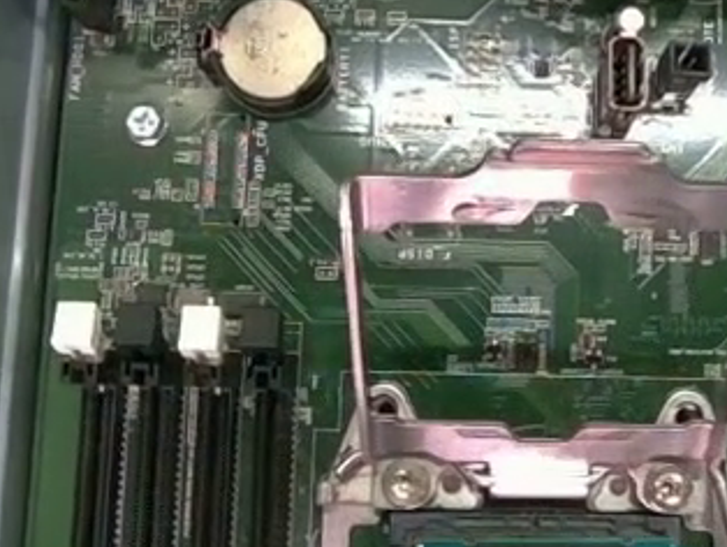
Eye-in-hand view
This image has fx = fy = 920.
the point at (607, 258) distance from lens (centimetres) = 16.9
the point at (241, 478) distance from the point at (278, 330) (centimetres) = 3.1
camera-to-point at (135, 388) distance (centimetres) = 16.9
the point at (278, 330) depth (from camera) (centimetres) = 15.4
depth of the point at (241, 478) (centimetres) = 16.7
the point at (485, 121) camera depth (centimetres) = 17.5
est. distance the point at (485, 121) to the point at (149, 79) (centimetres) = 6.4
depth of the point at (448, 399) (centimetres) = 16.8
